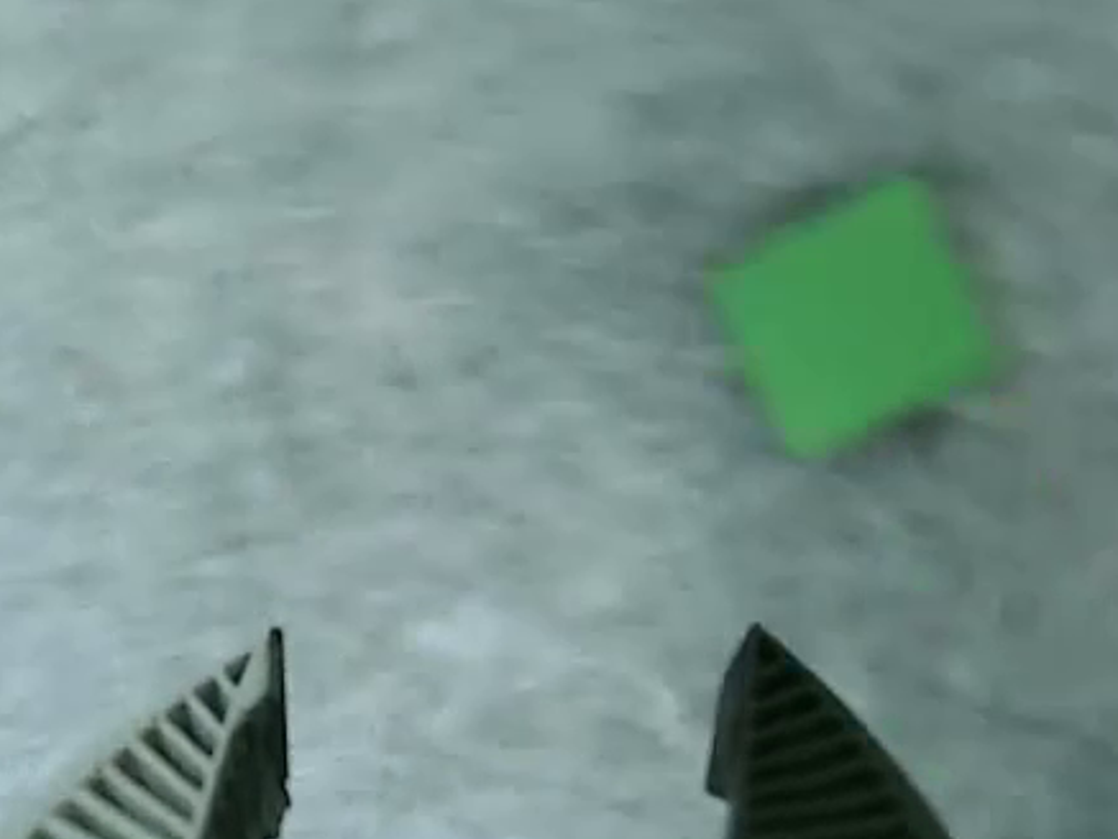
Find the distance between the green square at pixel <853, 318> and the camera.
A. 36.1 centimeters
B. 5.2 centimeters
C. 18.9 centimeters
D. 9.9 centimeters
C. 18.9 centimeters
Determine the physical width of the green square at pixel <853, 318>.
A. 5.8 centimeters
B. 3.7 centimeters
B. 3.7 centimeters
